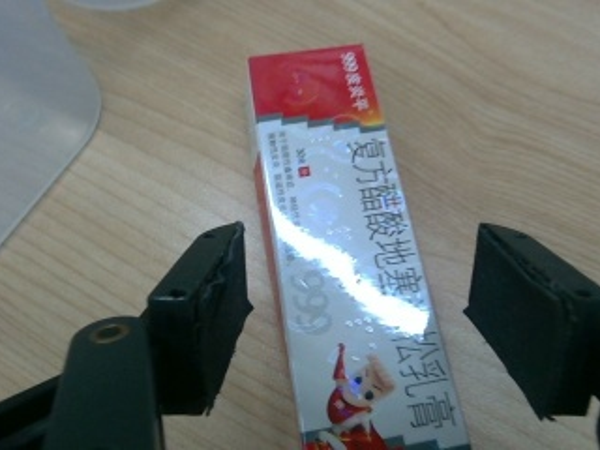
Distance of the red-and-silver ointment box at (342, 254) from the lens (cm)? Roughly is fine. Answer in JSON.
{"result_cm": 11}
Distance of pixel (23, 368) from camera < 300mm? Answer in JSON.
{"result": true}
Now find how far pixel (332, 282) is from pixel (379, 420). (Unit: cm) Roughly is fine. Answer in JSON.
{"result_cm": 4}
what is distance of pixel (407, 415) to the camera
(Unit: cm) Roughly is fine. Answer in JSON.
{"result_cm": 10}
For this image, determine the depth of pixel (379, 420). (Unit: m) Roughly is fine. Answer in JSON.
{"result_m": 0.10}
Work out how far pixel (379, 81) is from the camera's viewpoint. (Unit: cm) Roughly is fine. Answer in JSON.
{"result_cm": 16}
